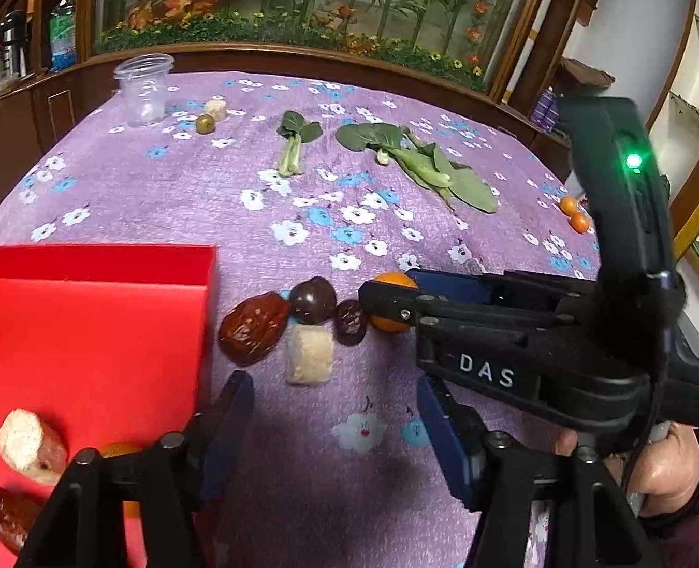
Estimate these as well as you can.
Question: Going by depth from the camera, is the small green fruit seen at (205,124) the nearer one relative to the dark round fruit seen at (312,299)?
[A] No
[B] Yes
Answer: [A] No

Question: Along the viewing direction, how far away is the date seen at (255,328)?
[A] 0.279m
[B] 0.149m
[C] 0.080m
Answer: [B] 0.149m

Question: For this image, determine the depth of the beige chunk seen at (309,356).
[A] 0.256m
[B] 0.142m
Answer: [B] 0.142m

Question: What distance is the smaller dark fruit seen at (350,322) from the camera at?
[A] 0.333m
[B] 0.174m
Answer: [B] 0.174m

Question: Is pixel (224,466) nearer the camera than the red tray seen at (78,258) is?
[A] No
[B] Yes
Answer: [B] Yes

